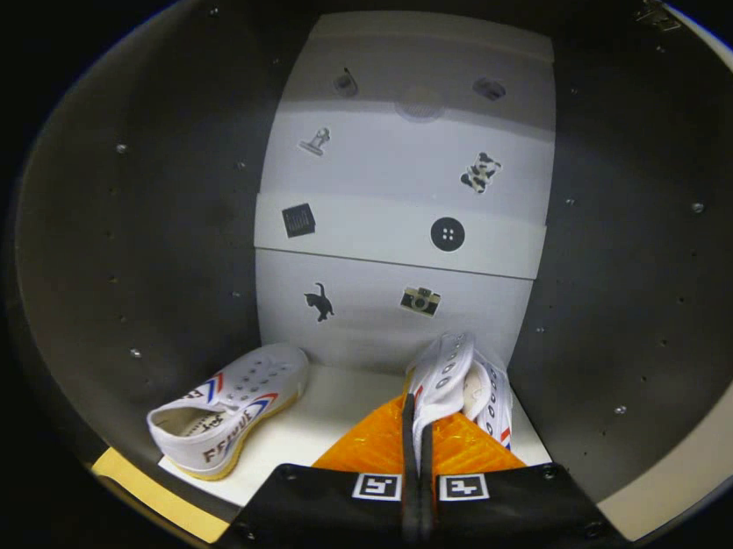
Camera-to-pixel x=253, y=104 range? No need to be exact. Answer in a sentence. The depth is 10 inches.
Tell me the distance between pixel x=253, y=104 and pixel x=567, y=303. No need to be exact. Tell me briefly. Best guess: 16 inches.
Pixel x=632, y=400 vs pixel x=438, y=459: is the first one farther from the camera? yep
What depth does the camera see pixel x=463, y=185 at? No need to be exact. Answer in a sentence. That's 11 inches.
